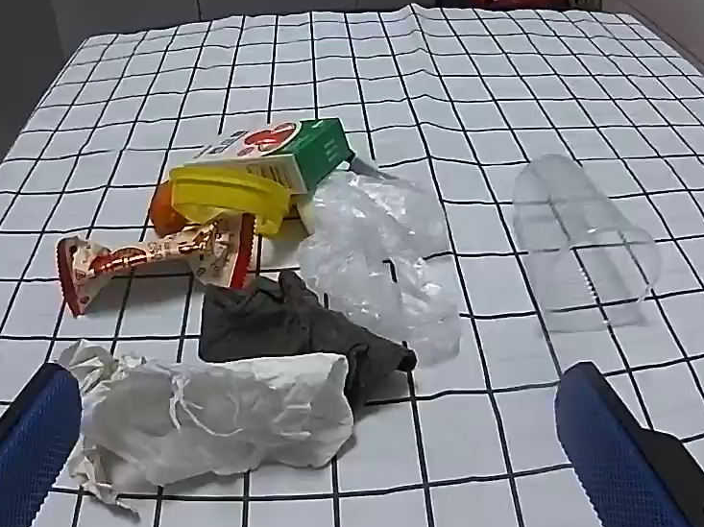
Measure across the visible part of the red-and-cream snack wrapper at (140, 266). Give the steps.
Physical span ≈ 11.2 cm
Edges: (59, 277), (252, 251)
Span in pixels = √((252 - 59)² + (277 - 251)²) = 195 px
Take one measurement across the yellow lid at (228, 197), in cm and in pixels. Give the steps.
Physical span ≈ 6.6 cm
Edges: (172, 187), (287, 209)
Span in pixels = √((287 - 172)² + (209 - 187)²) = 117 px
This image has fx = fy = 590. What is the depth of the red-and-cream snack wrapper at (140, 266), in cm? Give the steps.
Depth = focal length · physical span / span in pixels = 590 · 11.2 / 195 = 33.9 cm
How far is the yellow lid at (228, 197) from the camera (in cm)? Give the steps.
Depth = focal length · physical span / span in pixels = 590 · 6.6 / 117 = 33.3 cm
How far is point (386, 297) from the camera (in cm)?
29.2
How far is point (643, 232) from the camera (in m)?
0.348
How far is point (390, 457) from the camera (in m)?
0.248
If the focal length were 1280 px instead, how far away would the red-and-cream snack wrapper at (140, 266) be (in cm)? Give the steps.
Depth = focal length · physical span / span in pixels = 1280 · 11.2 / 195 = 73.5 cm
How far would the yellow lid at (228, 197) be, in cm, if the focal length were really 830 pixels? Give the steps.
Depth = focal length · physical span / span in pixels = 830 · 6.6 / 117 = 46.8 cm
